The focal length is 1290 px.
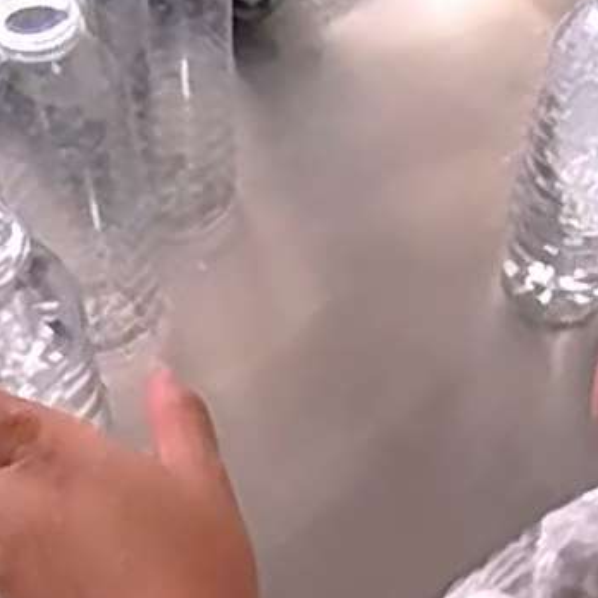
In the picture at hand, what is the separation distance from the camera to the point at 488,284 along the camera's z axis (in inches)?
25.36

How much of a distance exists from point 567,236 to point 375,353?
4.41 inches

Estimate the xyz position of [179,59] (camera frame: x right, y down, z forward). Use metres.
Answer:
(-0.057, -0.114, 0.616)

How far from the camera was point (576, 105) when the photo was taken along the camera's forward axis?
52.0 cm

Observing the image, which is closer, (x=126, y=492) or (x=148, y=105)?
(x=126, y=492)

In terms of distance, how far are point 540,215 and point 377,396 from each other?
0.379 feet

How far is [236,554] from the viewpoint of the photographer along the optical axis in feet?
1.31

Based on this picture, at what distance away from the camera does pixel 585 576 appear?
1.849ft

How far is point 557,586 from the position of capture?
0.56 m

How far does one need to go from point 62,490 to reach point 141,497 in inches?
0.92

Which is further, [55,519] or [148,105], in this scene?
[148,105]

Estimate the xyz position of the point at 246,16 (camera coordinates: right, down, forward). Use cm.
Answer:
(-3.1, -16.8, 76.0)

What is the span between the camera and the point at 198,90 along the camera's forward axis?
24.70 inches

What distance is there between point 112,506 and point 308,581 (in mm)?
204

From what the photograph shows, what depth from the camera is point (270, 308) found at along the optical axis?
28.49 inches

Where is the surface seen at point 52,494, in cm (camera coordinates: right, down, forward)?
(-7.3, 5.8, 40.1)

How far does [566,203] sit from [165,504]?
253mm

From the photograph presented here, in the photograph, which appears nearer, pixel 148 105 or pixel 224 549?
pixel 224 549

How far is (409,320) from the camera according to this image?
643 millimetres

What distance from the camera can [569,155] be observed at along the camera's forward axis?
54.6cm

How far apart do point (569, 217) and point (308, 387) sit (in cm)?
15.1
